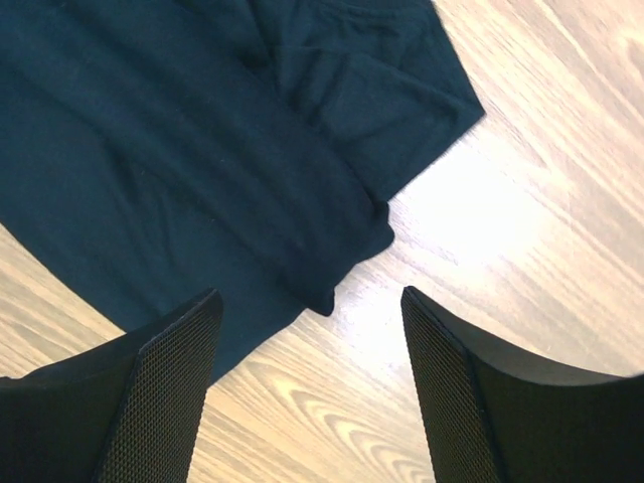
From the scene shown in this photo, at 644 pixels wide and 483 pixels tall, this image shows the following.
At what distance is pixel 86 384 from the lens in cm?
6.8

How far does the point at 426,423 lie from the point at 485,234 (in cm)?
14.3

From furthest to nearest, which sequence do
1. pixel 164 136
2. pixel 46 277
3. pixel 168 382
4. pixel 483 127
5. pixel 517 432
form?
1. pixel 46 277
2. pixel 483 127
3. pixel 164 136
4. pixel 168 382
5. pixel 517 432

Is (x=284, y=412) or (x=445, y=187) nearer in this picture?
(x=445, y=187)

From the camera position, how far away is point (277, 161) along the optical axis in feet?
0.639

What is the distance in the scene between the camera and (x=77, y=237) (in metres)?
0.228

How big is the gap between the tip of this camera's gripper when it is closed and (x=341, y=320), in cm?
10.5

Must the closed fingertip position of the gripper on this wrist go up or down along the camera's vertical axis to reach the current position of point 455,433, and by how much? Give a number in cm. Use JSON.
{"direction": "down", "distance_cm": 2.5}

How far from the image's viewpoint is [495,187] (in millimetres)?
226

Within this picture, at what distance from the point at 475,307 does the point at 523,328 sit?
0.115 feet

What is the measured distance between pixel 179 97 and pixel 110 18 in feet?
0.154

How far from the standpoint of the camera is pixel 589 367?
255mm

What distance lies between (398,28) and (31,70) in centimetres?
18.2

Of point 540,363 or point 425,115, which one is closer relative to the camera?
point 540,363

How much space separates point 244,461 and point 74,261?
17.6cm

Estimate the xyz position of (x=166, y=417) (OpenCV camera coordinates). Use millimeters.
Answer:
(-40, 44, 100)

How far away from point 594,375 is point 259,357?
0.708ft

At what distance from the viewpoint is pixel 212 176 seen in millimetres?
197

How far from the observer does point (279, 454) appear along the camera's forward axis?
0.911ft

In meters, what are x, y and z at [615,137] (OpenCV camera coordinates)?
(0.161, -0.059, 0.217)

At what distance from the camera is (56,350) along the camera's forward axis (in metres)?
0.259

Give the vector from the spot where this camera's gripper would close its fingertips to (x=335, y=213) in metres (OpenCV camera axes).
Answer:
(0.011, -0.035, 0.053)

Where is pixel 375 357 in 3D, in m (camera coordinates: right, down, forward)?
(0.033, 0.073, 0.256)

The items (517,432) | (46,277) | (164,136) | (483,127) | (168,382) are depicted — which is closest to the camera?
(517,432)

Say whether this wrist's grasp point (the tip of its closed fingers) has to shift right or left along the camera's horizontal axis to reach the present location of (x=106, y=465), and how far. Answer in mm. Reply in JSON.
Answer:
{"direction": "left", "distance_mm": 36}

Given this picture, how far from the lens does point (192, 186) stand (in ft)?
0.652

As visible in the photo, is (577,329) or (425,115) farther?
(577,329)
